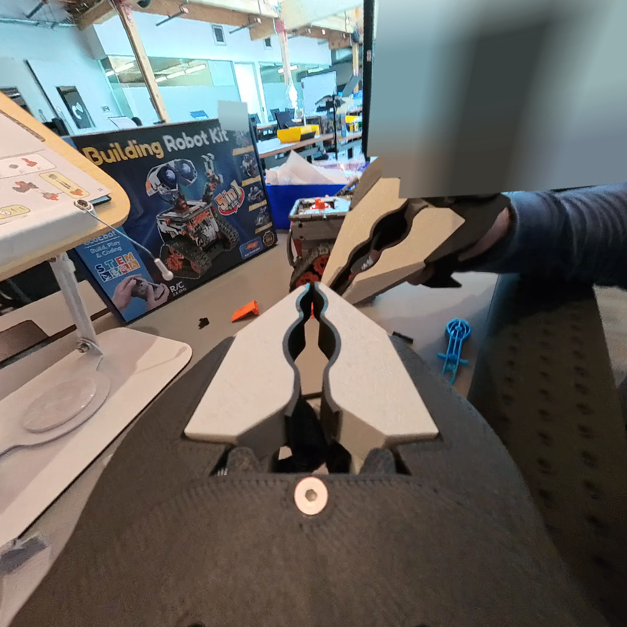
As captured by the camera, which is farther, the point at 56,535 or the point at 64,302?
the point at 64,302

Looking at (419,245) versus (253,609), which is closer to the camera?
(253,609)

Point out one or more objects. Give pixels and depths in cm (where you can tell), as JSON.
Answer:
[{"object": "orange bush", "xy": [312, 310]}, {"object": "kit box", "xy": [176, 203], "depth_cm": 38.9}, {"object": "tracked robot model", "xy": [315, 224], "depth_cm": 34.4}]

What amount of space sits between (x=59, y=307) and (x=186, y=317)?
25.4cm

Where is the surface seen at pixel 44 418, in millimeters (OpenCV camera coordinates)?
(-261, 102, 256)

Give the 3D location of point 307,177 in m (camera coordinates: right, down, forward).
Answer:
(-0.012, -0.281, 0.542)

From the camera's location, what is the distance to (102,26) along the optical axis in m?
4.830

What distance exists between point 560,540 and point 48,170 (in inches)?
18.53

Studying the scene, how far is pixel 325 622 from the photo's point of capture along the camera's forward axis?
0.119 ft

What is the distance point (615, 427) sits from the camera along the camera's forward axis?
7.49 inches

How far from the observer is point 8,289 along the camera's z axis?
3.558 feet

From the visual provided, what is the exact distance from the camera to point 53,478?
0.218m

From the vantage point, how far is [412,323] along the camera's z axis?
1.086 feet

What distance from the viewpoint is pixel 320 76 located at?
4.172m

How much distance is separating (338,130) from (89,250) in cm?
330.3

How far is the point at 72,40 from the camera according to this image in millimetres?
4739

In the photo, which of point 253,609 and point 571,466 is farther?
point 571,466
